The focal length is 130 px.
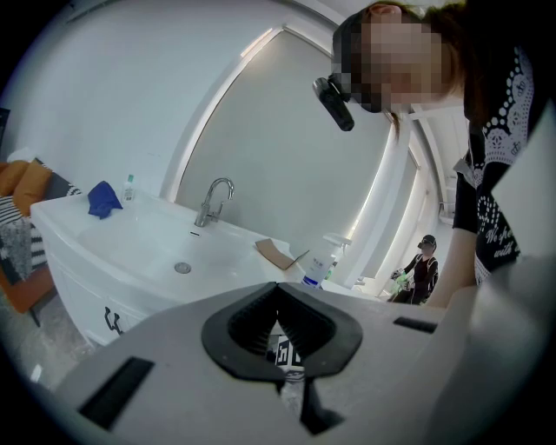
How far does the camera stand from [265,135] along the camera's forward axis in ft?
2.57

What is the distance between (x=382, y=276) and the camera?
166.3 cm

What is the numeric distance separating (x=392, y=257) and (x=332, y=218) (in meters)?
1.53

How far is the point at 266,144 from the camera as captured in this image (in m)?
0.80

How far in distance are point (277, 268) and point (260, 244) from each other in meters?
0.16

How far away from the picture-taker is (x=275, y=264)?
578 millimetres

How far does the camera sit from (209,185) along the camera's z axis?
76.1 centimetres

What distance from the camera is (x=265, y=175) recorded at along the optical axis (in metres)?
0.86

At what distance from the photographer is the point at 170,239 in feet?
1.42

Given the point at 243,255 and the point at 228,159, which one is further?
the point at 228,159

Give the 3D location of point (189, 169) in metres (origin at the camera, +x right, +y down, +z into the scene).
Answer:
(-0.534, -0.316, 0.696)

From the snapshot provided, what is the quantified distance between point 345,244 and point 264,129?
841 millimetres

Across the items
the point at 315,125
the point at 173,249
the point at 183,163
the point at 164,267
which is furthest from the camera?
the point at 315,125

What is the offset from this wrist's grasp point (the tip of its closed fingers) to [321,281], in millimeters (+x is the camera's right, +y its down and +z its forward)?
(133, 141, 274)

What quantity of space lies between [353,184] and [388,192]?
1.413ft

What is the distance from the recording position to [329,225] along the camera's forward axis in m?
1.16

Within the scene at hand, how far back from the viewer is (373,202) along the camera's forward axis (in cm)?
121.1

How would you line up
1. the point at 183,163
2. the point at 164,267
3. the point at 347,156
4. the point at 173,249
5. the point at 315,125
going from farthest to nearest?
the point at 347,156 > the point at 315,125 > the point at 183,163 > the point at 173,249 > the point at 164,267

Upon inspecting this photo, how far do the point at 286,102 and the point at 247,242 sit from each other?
98.8 cm

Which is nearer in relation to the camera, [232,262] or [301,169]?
[232,262]

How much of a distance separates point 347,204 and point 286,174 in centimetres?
69.6

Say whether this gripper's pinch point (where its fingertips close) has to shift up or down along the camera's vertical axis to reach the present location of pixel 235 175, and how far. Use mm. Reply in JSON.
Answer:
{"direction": "up", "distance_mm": 342}

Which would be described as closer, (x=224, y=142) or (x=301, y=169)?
(x=224, y=142)

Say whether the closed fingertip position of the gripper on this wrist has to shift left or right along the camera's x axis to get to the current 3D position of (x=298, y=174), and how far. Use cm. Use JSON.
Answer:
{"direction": "right", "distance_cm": 15.3}

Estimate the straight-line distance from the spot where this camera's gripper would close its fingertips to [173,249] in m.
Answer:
0.50

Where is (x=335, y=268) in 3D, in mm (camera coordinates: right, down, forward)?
(656, 542, 1336)

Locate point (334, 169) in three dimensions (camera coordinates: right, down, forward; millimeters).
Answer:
(483, -431, 1014)
